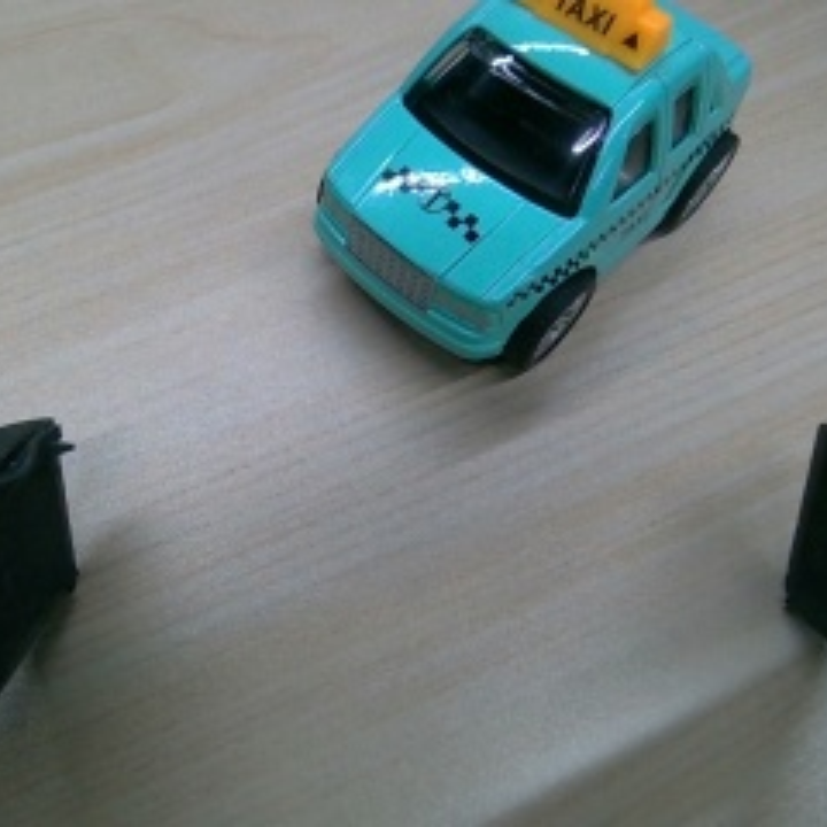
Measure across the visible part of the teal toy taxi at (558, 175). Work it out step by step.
Real size ≈ 4.3 cm
Endpoints: (432, 49), (632, 249)
Size in the image = sqrt((632 - 432)^2 + (249 - 49)^2) = 283 px
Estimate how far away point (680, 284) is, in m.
0.123
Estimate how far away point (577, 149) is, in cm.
10.2
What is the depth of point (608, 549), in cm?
10.4
